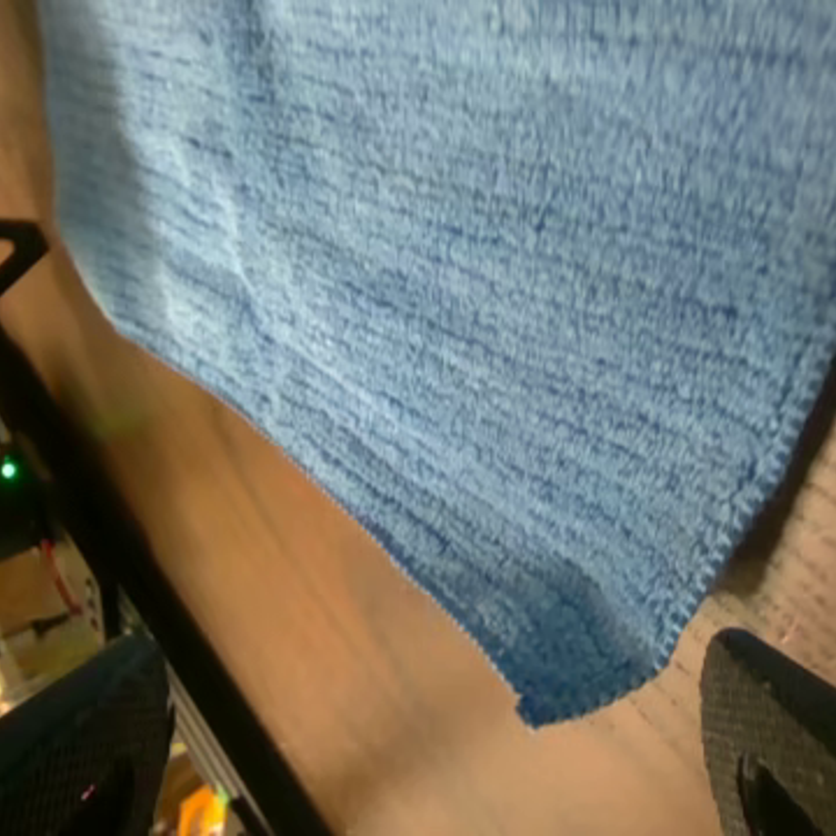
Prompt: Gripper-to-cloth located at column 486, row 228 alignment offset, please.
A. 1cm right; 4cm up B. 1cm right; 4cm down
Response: A

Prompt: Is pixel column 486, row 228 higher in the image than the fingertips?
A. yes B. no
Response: A

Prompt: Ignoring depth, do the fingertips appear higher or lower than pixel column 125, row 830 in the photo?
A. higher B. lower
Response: A

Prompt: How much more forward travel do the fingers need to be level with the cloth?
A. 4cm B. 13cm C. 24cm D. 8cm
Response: D

